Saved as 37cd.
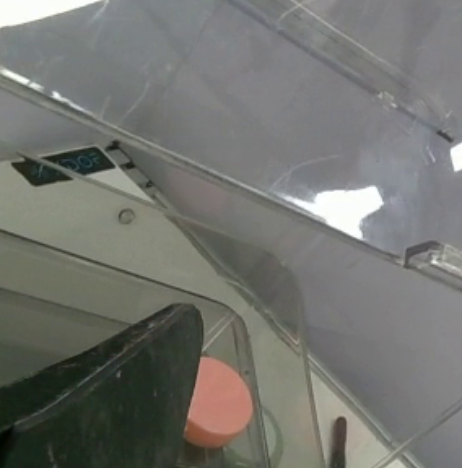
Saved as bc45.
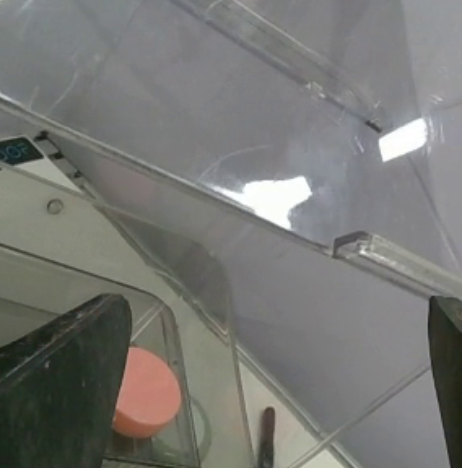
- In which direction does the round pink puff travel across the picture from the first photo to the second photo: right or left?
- Left
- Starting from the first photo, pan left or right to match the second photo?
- Right
